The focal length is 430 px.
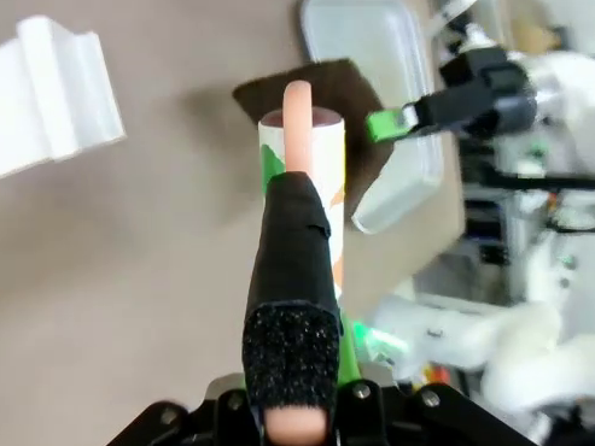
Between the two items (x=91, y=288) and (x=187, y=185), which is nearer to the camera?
(x=91, y=288)

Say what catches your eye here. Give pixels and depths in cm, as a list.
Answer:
- roller (303,164): 16.8 cm
- white stand (44,98): 27.3 cm
- table (63,286): 37.2 cm

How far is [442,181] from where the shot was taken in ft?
2.920

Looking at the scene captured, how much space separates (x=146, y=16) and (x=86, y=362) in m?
0.370

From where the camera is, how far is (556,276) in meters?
2.352

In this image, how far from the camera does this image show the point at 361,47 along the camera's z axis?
680mm

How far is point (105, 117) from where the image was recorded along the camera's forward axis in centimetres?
35.1

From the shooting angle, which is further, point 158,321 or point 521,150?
point 521,150

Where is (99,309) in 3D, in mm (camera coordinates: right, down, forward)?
(-198, 86, 399)

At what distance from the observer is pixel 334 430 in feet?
0.324

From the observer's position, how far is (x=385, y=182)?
74.0 cm

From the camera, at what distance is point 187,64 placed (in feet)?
1.501

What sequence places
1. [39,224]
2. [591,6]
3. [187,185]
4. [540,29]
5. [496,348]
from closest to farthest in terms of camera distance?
1. [39,224]
2. [187,185]
3. [496,348]
4. [540,29]
5. [591,6]

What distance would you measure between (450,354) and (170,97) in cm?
73.4

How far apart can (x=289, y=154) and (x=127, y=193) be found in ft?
0.983

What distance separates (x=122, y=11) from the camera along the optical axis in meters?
0.394

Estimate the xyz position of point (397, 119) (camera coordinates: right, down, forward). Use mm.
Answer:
(84, -86, 350)

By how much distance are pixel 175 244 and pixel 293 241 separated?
0.370m
